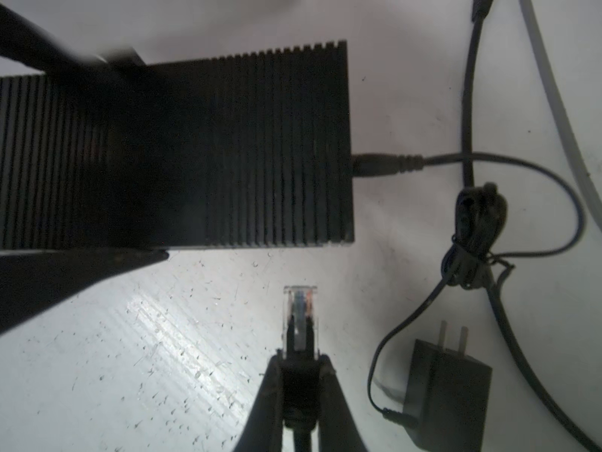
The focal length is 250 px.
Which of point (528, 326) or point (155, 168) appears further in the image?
point (528, 326)

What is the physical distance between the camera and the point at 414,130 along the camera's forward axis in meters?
0.191

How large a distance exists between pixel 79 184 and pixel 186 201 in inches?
1.64

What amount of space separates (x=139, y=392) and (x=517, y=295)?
10.18 inches

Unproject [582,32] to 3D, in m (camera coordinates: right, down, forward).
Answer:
(0.226, -0.145, 0.202)

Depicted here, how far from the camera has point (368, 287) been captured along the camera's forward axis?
17.4cm

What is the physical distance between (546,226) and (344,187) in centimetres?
18.6

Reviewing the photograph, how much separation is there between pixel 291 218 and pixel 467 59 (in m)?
0.216

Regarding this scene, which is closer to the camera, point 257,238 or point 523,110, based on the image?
point 257,238

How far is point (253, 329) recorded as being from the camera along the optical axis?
17.1 cm

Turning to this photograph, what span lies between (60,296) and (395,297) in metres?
0.168

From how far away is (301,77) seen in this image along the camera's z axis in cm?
8.7

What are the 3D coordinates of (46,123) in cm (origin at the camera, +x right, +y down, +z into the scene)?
(-9.6, -3.6, 9.4)

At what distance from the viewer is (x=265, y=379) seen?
80 mm

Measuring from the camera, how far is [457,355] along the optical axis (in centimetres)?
14.9

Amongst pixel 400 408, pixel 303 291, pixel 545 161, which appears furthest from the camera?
pixel 545 161

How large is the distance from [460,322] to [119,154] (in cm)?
20.7

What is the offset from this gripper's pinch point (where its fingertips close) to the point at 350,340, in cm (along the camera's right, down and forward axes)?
(3.4, 2.2, 7.4)

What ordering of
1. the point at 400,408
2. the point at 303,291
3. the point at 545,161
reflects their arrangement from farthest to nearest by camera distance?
the point at 545,161 → the point at 400,408 → the point at 303,291

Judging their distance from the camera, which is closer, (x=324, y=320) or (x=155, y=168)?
(x=155, y=168)

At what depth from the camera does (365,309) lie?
0.172m

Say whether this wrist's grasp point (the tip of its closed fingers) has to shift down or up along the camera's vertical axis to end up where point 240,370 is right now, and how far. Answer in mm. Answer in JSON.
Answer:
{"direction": "down", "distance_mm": 40}

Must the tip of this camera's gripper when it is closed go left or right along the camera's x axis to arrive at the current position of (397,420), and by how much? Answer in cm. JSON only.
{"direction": "right", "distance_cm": 5.8}

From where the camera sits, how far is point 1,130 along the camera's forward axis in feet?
0.313

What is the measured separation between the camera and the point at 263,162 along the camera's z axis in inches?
3.36

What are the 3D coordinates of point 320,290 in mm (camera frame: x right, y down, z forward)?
(13, 41, 174)

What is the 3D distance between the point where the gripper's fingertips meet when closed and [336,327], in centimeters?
8.1
